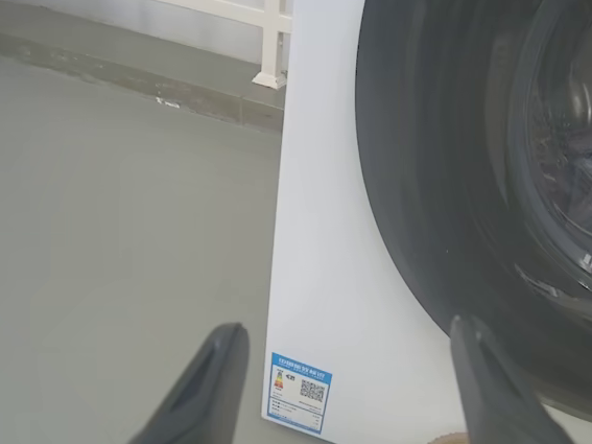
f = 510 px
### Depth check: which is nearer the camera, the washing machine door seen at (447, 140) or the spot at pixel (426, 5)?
the spot at pixel (426, 5)

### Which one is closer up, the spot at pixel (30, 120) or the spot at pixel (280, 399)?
the spot at pixel (280, 399)

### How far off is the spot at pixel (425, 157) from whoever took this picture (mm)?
~324 millimeters

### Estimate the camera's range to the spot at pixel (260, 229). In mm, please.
~922 millimeters

